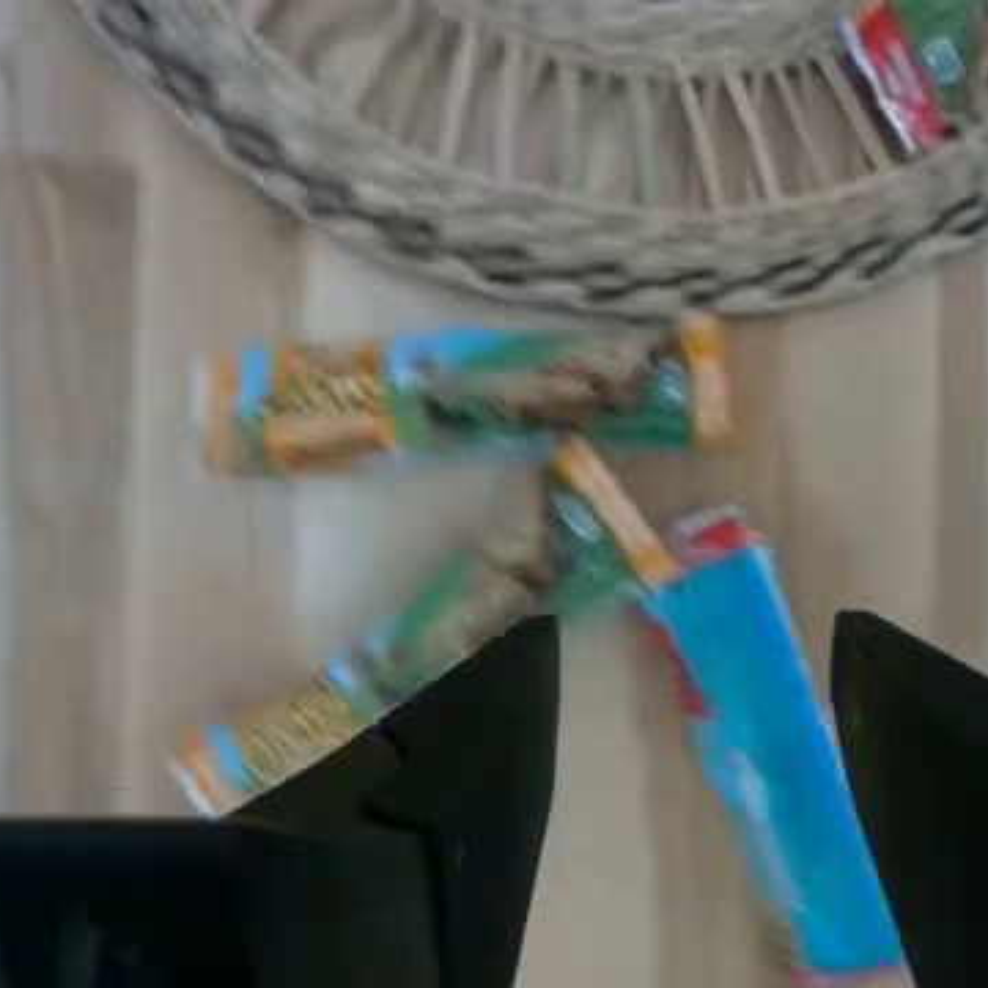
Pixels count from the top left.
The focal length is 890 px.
Q1. For a student exercise: find the displacement, in the gripper frame, from the fingertips to the bright blue bar located at (758, 764). I need it in centimetres. No need to be exact.
A1. 3 centimetres right / 9 centimetres down / 10 centimetres forward

